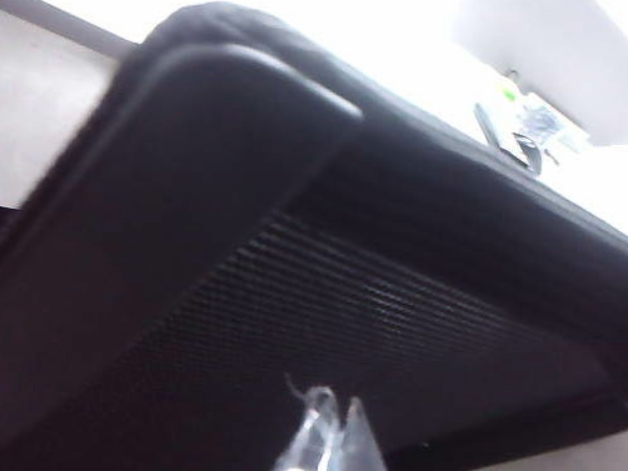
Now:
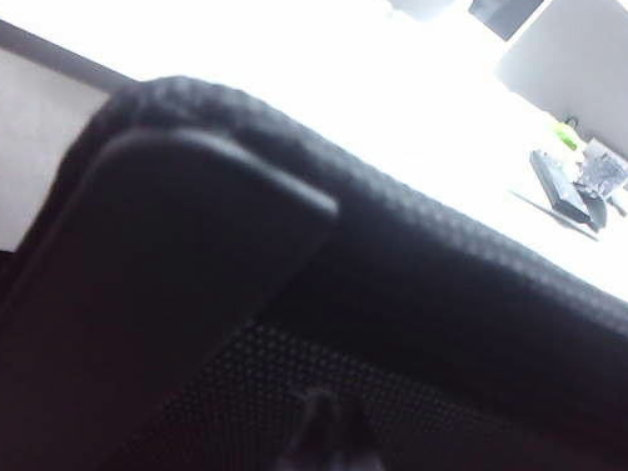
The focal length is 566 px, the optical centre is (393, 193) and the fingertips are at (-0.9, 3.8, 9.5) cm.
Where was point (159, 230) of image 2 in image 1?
[205, 128]
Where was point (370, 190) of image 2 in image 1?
[384, 101]
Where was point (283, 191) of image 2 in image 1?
[316, 98]
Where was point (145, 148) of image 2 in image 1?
[201, 59]
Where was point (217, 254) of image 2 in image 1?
[252, 150]
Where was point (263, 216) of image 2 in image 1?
[294, 118]
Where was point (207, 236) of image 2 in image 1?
[245, 135]
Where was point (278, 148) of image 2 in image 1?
[311, 62]
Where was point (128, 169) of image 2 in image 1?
[183, 74]
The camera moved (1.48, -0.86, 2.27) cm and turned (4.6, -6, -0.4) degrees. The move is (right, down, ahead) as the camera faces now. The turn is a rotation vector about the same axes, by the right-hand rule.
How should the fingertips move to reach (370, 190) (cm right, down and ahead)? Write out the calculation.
Same point in image 1: (384, 101)
Lens distortion: small
Corrected for the turn = (384, 101) rotated by (-4.6, 6, 0.4) degrees = (444, 147)
Disparity in x = 444 - 370 = 74 px
Pixels from centre = 444 - 393 = 51 px
Depth = (focal length * move right - pixels from centre * move ahead) / disparity = (566 * 1.48 - 51 * 2.27) / 74 = (837.68 - 115.77) / 74 = 721.91 / 74 = 9.8 cm
Right of the camera = (x - centre x) * depth / focal length = (370 - 393) * 9.8 / 566 = -0.4 cm
Down from the camera = (y - centre y) * depth / focal length = (190 - 193) * 9.8 / 566 = -0.1 cm
From the fingertips = (right, down, depth) - fingertips = (-0.4, -0.1, 9.8) - (-0.9, 3.8, 9.5) = (0.5, -3.9, 0.3) cm
Between the fingers? no
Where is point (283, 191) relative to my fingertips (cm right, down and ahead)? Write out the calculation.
Same point in image 1: (316, 98)
Lens distortion: small
Corrected for the turn = (316, 98) rotated by (-4.6, 6, 0.4) degrees = (377, 145)
Disparity in x = 377 - 283 = 94 px
Pixels from centre = 377 - 393 = -16 px
Depth = (focal length * move right - pixels from centre * move ahead) / disparity = (566 * 1.48 - (-16) * 2.27) / 94 = (837.68 - (-36.32)) / 94 = 874 / 94 = 9.3 cm
Right of the camera = (x - centre x) * depth / focal length = (283 - 393) * 9.3 / 566 = -1.8 cm
Down from the camera = (y - centre y) * depth / focal length = (191 - 193) * 9.3 / 566 = 0.0 cm
From the fingertips = (right, down, depth) - fingertips = (-1.8, 0.0, 9.3) - (-0.9, 3.8, 9.5) = (-0.9, -3.8, -0.2) cm
Between the fingers? no
